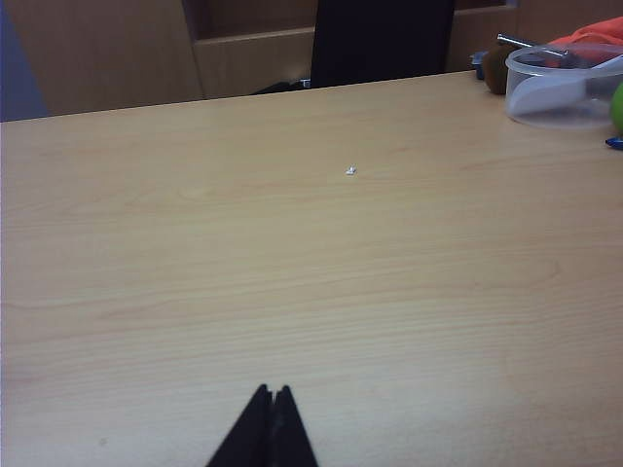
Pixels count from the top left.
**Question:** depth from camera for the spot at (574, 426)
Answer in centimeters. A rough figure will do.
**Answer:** Somewhere near 23 cm.

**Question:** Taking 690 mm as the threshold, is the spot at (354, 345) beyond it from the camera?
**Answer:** No

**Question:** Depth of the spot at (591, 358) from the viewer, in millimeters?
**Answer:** Close to 270 mm.

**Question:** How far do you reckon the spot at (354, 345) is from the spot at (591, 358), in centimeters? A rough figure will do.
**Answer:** Roughly 14 cm in a straight line.

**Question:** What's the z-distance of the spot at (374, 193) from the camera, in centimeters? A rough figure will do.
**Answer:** 48 cm.

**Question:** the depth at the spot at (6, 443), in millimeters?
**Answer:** About 257 mm.

